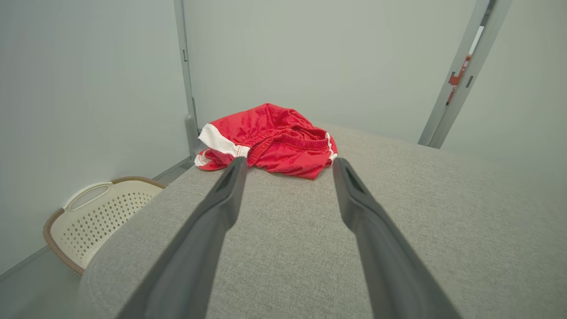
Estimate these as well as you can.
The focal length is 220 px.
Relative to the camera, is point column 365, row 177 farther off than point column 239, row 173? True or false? True.
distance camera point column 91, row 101 It's 49.0 cm away.
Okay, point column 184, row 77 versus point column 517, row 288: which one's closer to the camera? Closer: point column 517, row 288
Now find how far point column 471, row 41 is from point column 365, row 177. Close to 60.1 cm.
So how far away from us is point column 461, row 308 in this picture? Close to 18.8 cm.
